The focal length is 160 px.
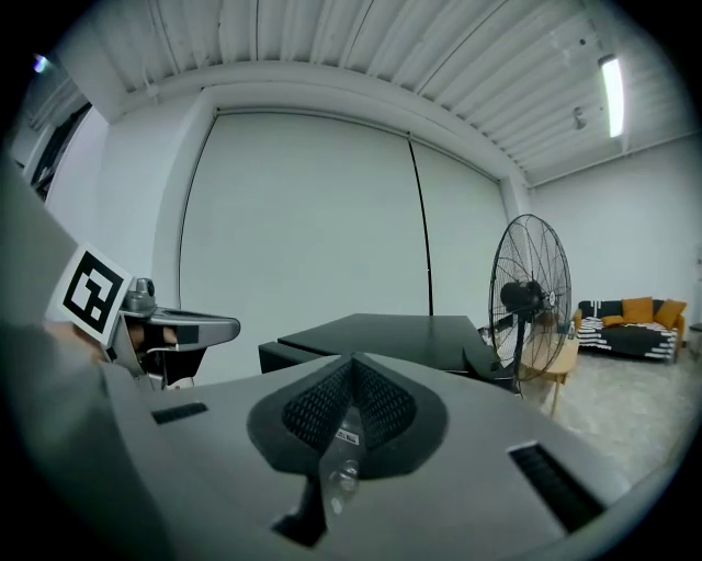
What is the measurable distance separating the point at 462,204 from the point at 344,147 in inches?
50.14

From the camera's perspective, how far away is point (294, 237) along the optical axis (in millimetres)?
948

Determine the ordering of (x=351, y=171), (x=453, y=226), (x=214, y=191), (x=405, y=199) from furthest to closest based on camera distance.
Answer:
(x=453, y=226), (x=405, y=199), (x=351, y=171), (x=214, y=191)

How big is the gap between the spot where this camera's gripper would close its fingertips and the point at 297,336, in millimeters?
261

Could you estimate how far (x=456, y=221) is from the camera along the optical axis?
1414 mm

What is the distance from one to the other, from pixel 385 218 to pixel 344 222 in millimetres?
311

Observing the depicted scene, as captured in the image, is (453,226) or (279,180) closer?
(279,180)

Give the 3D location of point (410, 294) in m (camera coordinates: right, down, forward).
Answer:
(0.411, 0.155, 1.177)

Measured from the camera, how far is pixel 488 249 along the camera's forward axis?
1.568 meters

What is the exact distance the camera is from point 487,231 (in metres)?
1.592

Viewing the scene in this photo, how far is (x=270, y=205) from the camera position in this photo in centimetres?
91.3

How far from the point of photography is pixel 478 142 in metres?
1.367

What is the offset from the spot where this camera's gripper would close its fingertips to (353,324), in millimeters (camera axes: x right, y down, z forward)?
(4, 87, 329)

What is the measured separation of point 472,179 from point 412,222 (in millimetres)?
1285

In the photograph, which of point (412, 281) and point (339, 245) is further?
point (412, 281)

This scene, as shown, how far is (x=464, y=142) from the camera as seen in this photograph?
1343mm

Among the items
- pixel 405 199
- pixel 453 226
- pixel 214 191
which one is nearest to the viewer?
pixel 214 191

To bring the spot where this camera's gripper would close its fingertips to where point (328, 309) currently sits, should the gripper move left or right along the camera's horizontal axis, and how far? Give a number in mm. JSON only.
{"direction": "left", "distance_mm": 152}

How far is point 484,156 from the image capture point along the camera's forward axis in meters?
1.471

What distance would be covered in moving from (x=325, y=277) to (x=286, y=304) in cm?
27.4

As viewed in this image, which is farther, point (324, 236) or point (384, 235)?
point (384, 235)

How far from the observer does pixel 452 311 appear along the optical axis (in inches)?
51.45

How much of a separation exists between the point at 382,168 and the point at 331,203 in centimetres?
55.1

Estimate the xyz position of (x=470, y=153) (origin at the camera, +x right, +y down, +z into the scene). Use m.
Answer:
(1.371, -1.420, 1.481)

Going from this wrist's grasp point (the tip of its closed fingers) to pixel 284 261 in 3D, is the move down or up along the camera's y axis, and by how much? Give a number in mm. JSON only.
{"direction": "up", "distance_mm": 122}

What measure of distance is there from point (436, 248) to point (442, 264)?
151 mm

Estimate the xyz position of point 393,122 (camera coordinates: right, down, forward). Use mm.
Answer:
(356, -1399, 1199)
